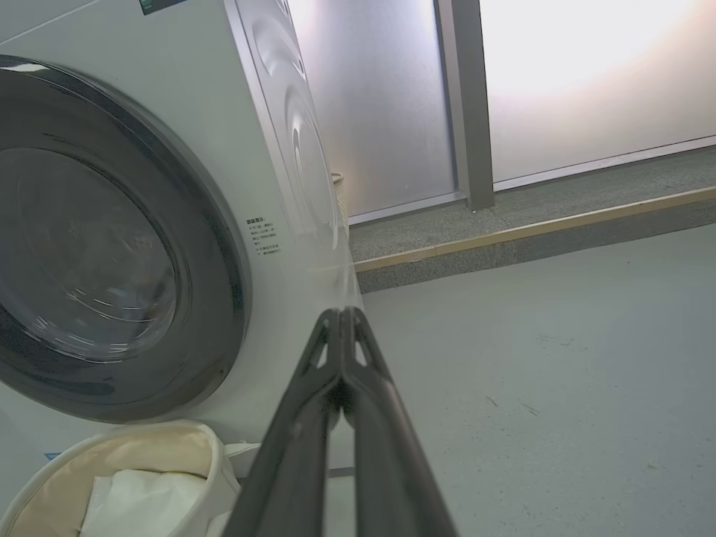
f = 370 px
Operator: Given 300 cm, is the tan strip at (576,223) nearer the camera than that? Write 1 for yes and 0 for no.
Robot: 1
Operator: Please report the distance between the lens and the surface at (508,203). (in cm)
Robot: around 127.8 cm
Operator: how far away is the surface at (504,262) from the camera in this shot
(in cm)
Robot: around 117.1 cm
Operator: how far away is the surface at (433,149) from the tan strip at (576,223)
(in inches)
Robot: around 20.1 in
